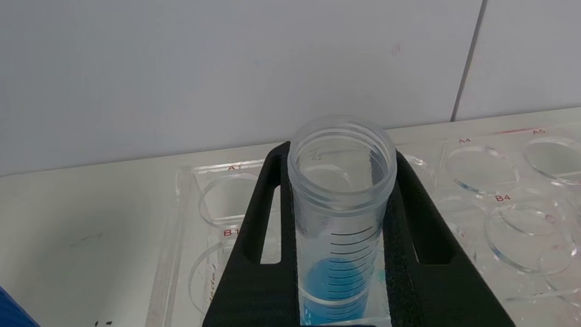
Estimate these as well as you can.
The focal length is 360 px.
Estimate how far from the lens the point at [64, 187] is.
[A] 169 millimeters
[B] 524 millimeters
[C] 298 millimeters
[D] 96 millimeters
C
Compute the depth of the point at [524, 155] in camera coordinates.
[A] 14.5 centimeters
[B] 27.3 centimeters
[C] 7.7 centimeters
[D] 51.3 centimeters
B
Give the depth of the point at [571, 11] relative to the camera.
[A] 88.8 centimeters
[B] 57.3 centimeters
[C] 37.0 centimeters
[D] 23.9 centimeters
D
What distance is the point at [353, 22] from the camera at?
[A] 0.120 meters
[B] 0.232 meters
B
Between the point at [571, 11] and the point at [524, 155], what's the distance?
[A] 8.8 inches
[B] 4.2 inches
B
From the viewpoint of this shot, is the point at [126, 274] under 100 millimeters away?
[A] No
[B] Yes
A
